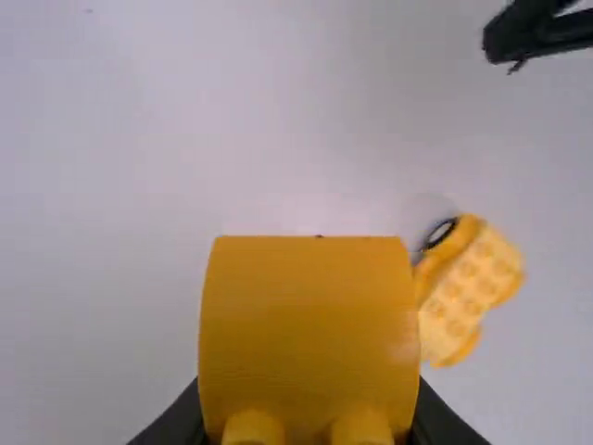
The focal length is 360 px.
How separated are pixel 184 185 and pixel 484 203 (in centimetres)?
21.4

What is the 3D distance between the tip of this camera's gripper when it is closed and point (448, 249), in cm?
16.0

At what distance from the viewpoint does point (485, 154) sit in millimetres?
270

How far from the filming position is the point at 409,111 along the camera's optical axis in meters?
0.268

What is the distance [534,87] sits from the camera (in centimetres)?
28.1

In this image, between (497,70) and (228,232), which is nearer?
(228,232)

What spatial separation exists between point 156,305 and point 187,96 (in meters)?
0.144

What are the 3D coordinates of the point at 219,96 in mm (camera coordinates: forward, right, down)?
(255, -60, -91)

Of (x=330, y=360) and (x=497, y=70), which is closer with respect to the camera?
(x=330, y=360)

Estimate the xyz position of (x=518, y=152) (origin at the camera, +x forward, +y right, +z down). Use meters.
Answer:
(0.273, 0.163, -0.056)

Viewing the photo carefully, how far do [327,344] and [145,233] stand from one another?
0.205 m

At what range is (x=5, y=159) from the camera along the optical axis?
234 mm

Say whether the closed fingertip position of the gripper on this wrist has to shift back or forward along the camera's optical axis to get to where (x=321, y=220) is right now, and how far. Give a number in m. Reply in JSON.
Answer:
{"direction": "forward", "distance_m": 0.156}

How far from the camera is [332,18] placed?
10.70 inches

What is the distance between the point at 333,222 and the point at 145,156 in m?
0.135

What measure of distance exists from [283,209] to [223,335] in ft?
0.614

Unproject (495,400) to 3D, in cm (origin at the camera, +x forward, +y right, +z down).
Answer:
(24.7, 13.2, 12.1)

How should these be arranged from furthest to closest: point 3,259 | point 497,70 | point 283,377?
point 497,70 → point 3,259 → point 283,377

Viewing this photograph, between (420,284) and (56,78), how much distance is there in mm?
278

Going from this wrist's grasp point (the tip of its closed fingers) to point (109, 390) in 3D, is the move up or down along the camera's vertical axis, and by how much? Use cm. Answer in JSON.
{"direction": "down", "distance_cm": 6.8}

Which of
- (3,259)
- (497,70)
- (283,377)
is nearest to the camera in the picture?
(283,377)

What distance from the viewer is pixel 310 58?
266 millimetres

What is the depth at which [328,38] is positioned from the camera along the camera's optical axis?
0.269 meters

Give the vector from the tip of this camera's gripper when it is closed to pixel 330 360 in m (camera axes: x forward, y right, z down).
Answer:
(-0.031, 0.004, -0.011)

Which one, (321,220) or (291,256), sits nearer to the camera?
(291,256)

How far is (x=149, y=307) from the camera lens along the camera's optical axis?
0.760 feet

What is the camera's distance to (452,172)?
26.5 centimetres
